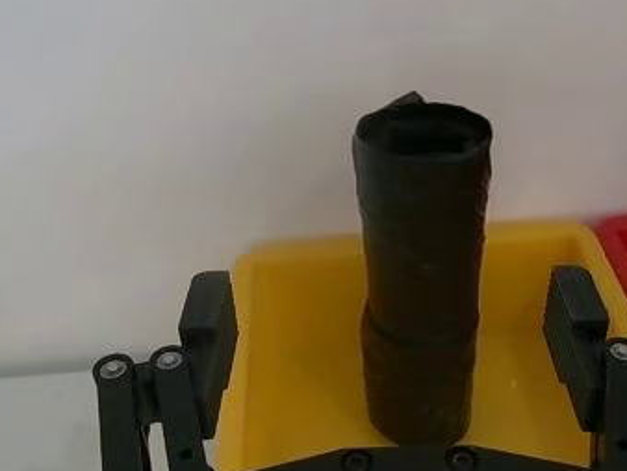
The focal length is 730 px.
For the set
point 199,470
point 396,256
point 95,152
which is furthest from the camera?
point 95,152

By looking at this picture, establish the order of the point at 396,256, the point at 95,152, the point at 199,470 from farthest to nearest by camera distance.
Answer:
the point at 95,152 → the point at 396,256 → the point at 199,470

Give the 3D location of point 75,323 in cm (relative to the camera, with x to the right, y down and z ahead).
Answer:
(-13.4, 5.0, 42.3)

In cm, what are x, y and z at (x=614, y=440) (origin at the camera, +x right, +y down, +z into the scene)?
(5.7, 3.9, 13.4)

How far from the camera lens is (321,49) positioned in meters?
0.316

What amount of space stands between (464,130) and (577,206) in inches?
5.50

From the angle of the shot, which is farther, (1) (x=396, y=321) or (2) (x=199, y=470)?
(1) (x=396, y=321)

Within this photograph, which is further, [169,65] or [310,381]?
[310,381]

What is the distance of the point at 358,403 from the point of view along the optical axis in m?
0.387

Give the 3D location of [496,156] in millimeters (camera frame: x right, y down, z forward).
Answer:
(90, -39, 353)

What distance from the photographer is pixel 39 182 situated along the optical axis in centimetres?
36.1

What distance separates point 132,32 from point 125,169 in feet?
0.234

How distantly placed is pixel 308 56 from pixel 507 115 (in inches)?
3.82

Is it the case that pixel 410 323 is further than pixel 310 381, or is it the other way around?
pixel 310 381

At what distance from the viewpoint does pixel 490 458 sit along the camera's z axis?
4.51 inches

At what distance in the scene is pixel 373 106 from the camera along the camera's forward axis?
13.22 inches

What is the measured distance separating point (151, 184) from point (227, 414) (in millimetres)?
123

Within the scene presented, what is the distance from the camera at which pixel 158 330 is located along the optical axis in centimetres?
42.7

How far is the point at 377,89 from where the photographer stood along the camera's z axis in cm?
33.0

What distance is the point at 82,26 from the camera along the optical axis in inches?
12.23

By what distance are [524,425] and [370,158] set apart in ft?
0.603

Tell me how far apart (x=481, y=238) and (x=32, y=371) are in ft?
0.963

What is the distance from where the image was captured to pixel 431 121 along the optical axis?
0.897 feet
